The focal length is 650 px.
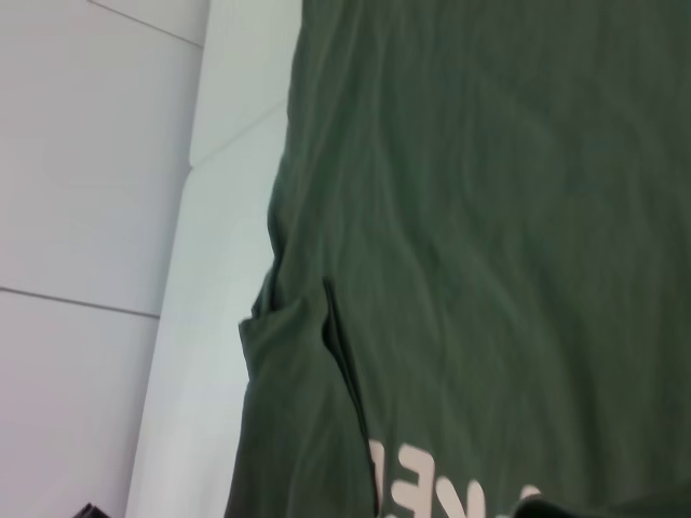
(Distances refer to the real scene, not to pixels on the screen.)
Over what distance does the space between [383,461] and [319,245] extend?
18.4cm

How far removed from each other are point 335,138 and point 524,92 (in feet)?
0.649

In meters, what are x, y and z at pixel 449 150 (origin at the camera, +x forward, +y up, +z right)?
(0.399, 0.068, 0.059)

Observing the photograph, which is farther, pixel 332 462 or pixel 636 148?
pixel 332 462

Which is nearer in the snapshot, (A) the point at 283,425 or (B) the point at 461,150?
(B) the point at 461,150

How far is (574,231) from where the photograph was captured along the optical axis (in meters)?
0.307

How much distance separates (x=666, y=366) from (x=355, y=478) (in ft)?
0.695

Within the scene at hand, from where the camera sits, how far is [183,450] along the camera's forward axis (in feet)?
2.244

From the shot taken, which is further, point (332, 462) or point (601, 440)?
point (332, 462)

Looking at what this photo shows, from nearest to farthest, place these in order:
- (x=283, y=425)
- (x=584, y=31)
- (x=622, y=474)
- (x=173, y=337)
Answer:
(x=622, y=474)
(x=584, y=31)
(x=283, y=425)
(x=173, y=337)

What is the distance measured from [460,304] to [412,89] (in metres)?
0.166

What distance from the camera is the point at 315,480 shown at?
428mm

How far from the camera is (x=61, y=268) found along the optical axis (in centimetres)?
81.7

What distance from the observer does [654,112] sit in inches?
11.22

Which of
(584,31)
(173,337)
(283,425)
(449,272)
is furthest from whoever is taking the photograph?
(173,337)

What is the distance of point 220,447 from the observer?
1.979 ft

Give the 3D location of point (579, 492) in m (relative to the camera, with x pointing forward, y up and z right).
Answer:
(0.276, -0.096, 0.095)

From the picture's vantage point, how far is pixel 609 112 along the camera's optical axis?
1.001ft

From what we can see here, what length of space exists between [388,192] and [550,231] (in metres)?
0.149

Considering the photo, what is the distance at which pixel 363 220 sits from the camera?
1.530 feet

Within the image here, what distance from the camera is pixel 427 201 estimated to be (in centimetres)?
40.8

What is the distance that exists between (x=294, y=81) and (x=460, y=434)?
38.9 centimetres

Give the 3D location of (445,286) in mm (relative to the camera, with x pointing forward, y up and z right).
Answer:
(377, -14, 54)
